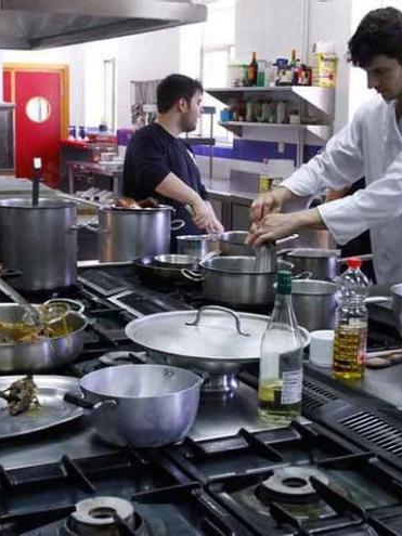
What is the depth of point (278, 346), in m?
1.56
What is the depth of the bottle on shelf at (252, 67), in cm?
677.7
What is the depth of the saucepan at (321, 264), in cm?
248.0
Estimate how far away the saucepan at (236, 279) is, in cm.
221.3
